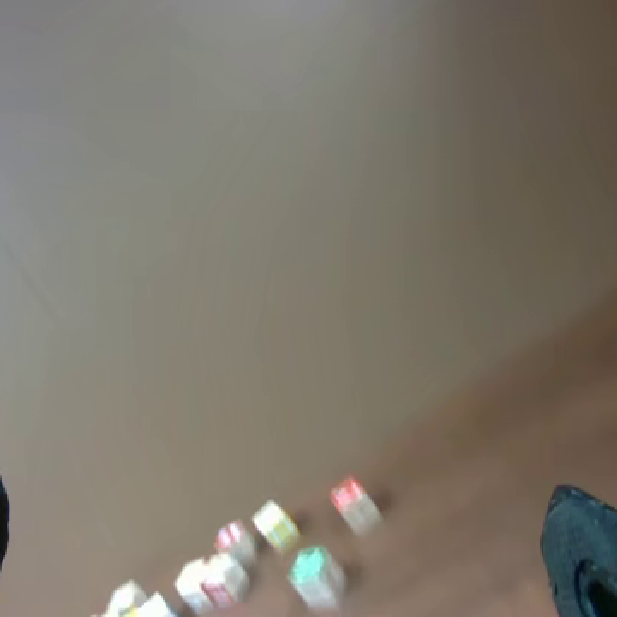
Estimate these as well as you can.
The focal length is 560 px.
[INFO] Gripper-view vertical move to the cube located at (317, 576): down
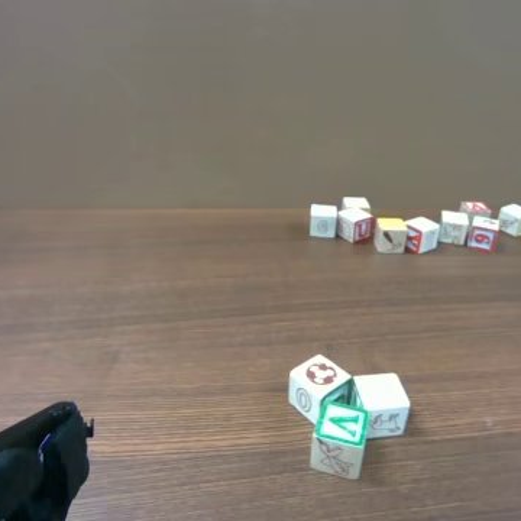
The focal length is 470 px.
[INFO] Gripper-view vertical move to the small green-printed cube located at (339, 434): down
